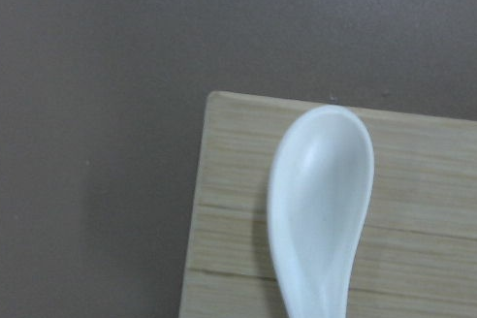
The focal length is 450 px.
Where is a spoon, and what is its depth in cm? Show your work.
Pixel: (319, 213)
Edge pixels: (268, 229), (358, 243)
Apparent size = sqrt((358 - 268)^2 + (243 - 229)^2) = 91 px
True size ≈ 3.0 cm
Depth = focal length * true size / apparent size = 450 * 3.0 / 91 = 14.8 cm
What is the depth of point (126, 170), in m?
0.176
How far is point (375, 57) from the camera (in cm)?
17.8
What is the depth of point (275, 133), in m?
0.160
